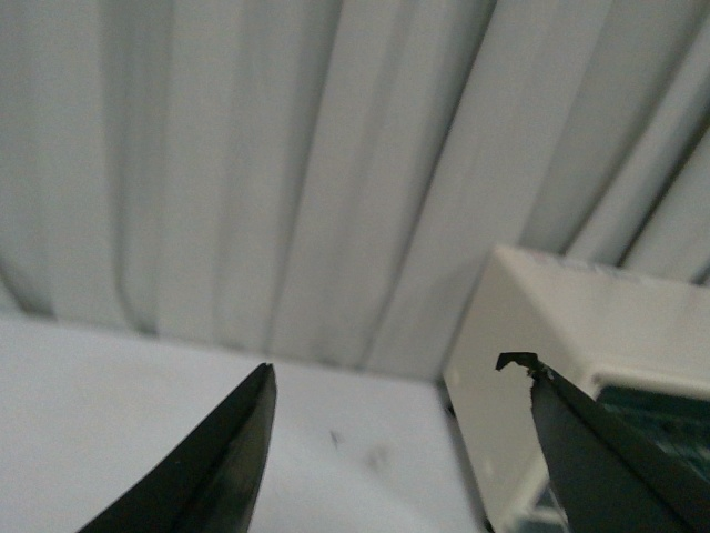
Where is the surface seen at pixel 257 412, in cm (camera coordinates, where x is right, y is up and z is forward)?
(-1.9, -2.7, 8.5)

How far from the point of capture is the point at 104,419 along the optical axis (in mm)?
385

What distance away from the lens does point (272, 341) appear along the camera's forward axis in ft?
1.697

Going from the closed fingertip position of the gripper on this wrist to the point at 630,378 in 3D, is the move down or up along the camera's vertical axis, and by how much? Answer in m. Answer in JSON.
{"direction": "down", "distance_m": 0.048}

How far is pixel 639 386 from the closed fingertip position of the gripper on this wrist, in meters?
0.271

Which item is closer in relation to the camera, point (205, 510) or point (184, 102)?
point (205, 510)

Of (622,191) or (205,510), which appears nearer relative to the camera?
(205,510)

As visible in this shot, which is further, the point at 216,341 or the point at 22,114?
the point at 216,341

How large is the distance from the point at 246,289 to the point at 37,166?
0.226m

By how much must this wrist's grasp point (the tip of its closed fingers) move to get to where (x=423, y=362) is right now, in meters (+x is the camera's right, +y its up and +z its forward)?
(0.072, -0.085, 0.422)

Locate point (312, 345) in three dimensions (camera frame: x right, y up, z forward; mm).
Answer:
(-50, -86, 523)

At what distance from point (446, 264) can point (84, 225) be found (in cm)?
36.6

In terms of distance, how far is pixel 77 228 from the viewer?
43.7 centimetres

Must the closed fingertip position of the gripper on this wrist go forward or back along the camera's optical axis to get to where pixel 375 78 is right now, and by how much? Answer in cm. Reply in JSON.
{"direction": "forward", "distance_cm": 27.4}

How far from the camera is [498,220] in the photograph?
437mm

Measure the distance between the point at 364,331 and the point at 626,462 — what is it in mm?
445

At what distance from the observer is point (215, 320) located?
501 mm

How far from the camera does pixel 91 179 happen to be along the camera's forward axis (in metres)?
0.411

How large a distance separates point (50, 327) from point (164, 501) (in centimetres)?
49.1

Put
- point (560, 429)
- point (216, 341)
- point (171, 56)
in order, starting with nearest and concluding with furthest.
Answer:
1. point (560, 429)
2. point (171, 56)
3. point (216, 341)

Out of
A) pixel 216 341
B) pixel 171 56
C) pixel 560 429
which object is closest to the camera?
pixel 560 429

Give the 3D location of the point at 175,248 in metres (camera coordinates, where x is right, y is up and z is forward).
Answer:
(-0.184, 0.025, 0.455)

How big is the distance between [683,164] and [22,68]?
23.88 inches

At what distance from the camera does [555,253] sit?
0.482 meters

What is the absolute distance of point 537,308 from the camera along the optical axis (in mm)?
351

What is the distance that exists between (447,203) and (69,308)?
420mm

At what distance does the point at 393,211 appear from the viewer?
438 mm
